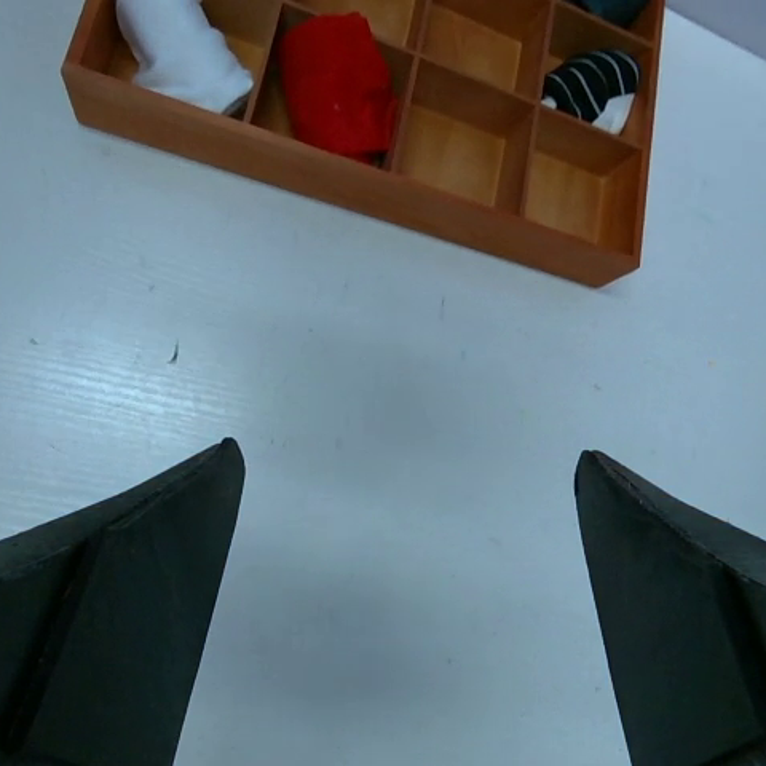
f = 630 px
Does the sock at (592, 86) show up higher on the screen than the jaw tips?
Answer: yes
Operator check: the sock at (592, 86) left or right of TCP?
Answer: right
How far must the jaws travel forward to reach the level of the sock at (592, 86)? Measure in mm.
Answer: 355 mm
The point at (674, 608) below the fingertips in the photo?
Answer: yes
